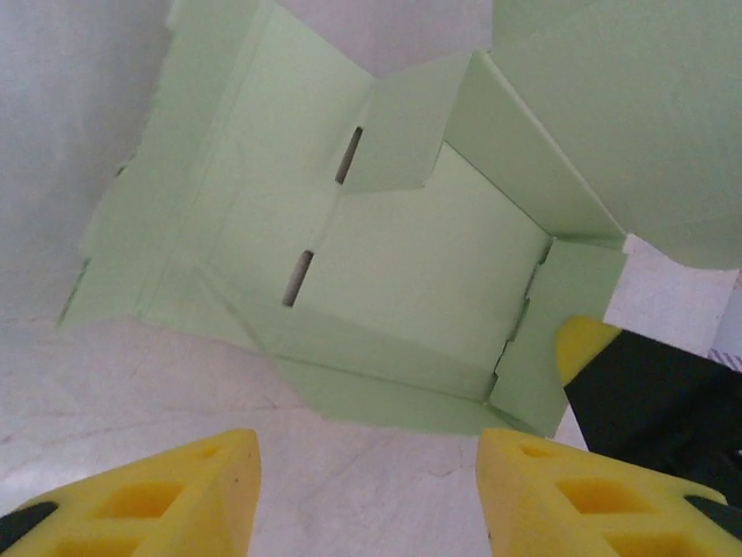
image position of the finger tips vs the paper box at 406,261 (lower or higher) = Lower
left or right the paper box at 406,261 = Right
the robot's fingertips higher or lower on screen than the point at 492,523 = Higher
